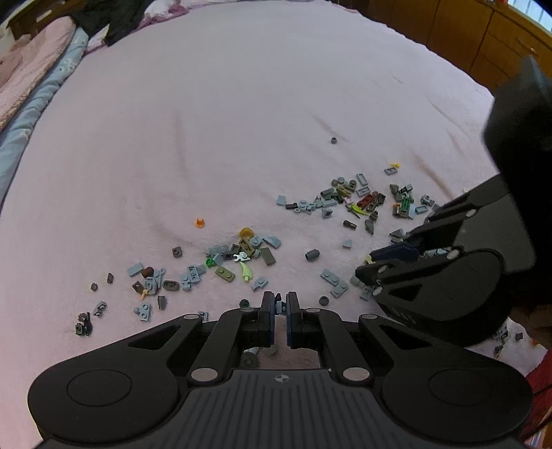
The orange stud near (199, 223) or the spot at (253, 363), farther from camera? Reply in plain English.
Of the two, the orange stud near (199, 223) and the spot at (253, 363), the farther is the orange stud near (199, 223).
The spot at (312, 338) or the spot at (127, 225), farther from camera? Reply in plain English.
Of the two, the spot at (312, 338) and the spot at (127, 225), the farther is the spot at (127, 225).
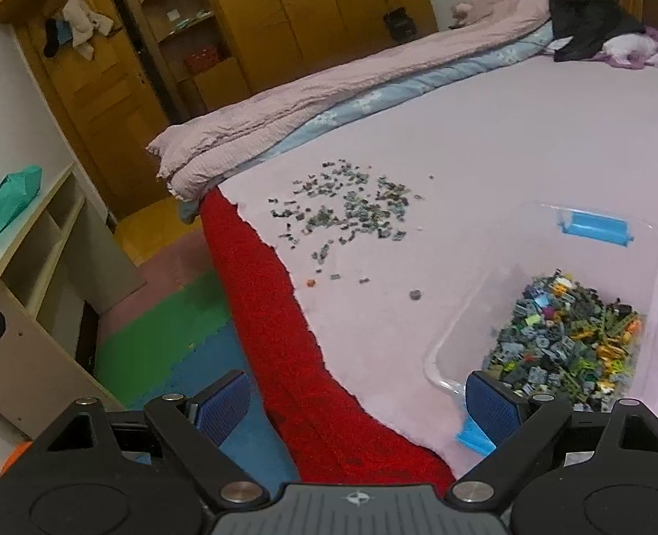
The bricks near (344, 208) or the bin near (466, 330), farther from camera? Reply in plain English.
Of the two, the bricks near (344, 208) and the bin near (466, 330), the farther is the bricks.
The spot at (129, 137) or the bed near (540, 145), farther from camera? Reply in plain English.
Of the two, the spot at (129, 137) and the bed near (540, 145), the farther is the spot at (129, 137).
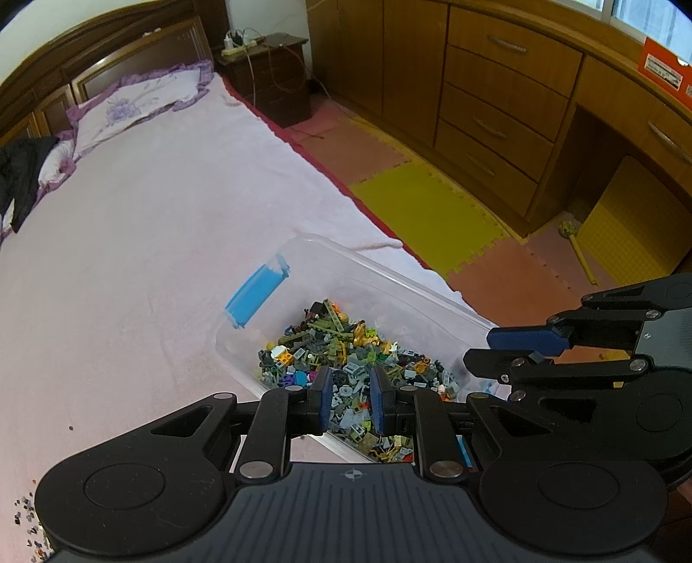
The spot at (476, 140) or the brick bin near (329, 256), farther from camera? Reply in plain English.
Of the two, the spot at (476, 140) and the brick bin near (329, 256), the farther is the spot at (476, 140).
